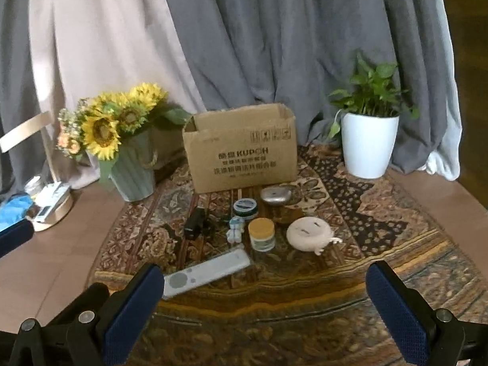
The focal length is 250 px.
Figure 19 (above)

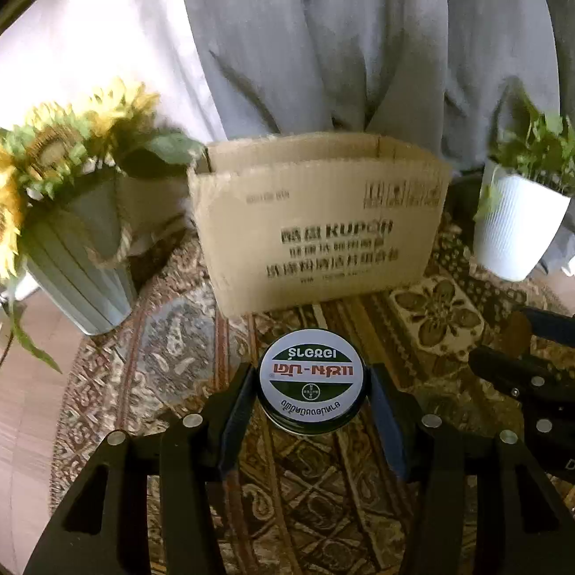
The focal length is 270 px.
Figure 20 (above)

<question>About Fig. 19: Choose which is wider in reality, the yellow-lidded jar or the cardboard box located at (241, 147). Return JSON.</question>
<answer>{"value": "cardboard box"}</answer>
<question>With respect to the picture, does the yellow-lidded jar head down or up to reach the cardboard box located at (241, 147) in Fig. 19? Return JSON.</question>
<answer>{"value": "up"}</answer>
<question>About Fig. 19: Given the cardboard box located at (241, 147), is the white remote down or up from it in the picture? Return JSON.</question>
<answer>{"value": "down"}</answer>
